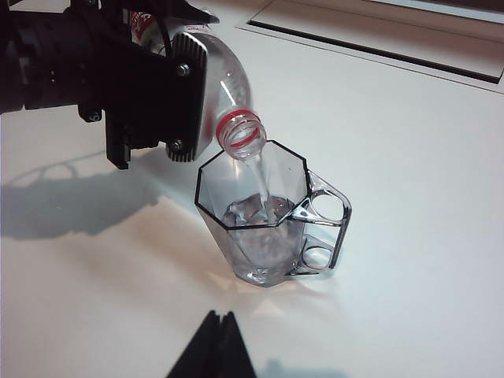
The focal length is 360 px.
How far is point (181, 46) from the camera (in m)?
0.201
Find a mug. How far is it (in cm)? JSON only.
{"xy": [276, 239], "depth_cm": 24.3}
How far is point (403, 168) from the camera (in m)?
0.369
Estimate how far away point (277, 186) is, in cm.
29.2
